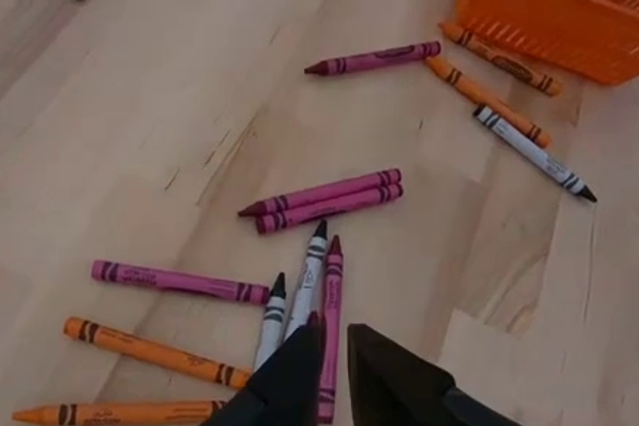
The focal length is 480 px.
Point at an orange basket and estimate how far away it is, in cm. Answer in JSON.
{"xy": [609, 38], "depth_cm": 28.5}
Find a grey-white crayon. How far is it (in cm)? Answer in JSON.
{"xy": [553, 169], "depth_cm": 28.6}
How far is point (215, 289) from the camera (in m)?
0.218
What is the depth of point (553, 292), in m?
0.265
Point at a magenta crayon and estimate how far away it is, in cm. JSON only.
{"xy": [108, 271], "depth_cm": 21.1}
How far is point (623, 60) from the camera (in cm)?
29.9
